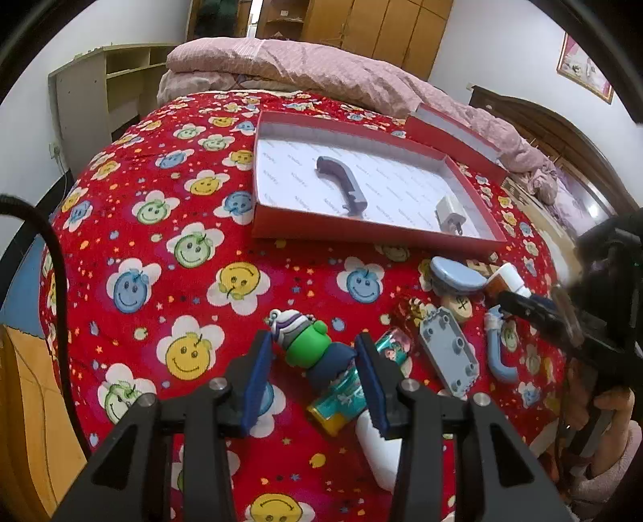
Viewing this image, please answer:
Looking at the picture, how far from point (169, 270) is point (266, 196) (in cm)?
10.1

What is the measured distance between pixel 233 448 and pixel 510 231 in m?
0.45

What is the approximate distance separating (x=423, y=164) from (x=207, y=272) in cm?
33.1

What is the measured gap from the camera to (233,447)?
0.337ft

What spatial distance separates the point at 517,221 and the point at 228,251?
478 mm

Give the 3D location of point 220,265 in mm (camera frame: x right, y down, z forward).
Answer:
(-62, -6, 160)

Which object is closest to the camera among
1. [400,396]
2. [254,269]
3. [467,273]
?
[400,396]

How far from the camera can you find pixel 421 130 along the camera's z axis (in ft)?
1.52

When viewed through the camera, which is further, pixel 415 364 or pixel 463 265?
pixel 463 265

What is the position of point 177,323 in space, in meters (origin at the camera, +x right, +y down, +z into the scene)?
(-0.081, 0.029, 0.131)

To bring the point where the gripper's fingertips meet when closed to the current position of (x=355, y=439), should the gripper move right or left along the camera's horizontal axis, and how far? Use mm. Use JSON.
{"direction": "right", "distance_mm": 25}

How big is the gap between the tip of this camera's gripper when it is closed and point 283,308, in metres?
0.03

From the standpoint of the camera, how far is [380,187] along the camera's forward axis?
25.1 centimetres

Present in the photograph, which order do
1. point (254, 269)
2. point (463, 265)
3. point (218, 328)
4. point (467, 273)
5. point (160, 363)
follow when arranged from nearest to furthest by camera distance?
point (160, 363)
point (218, 328)
point (254, 269)
point (467, 273)
point (463, 265)

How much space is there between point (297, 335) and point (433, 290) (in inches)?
5.33

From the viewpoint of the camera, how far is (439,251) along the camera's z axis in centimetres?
21.8

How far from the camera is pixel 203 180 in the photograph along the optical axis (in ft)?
0.65

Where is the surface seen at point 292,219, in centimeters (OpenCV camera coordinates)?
(-1.2, -3.7, 16.0)

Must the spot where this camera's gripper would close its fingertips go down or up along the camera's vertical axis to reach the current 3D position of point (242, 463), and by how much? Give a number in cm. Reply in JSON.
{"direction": "down", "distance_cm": 6.5}

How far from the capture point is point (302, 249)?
0.18 metres

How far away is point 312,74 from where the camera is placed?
0.58m

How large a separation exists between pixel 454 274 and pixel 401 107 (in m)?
0.77

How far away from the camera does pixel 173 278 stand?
0.14m

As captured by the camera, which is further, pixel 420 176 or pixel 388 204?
pixel 420 176

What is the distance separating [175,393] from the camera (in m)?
0.11

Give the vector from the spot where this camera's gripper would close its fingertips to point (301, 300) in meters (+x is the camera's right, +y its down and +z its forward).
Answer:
(-0.006, -0.018, 0.030)
